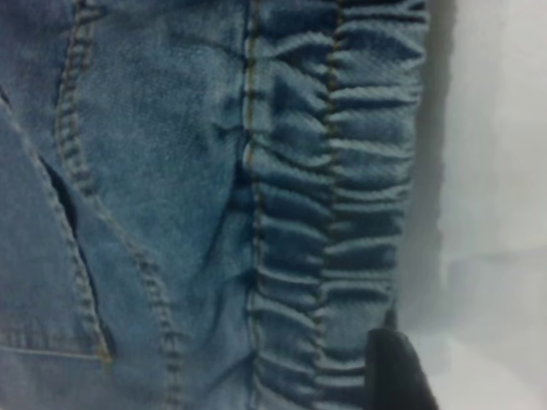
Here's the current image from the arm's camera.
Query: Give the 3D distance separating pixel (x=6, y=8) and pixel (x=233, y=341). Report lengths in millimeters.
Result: About 134 mm.
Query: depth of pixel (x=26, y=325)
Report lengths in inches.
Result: About 10.0 in.
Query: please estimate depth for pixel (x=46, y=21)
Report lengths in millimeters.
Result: About 185 mm from the camera.
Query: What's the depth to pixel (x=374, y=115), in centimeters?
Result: It's roughly 12.9 cm from the lens.
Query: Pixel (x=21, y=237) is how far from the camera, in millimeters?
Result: Looks like 236 mm.
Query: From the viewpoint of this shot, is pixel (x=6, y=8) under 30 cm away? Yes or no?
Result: Yes
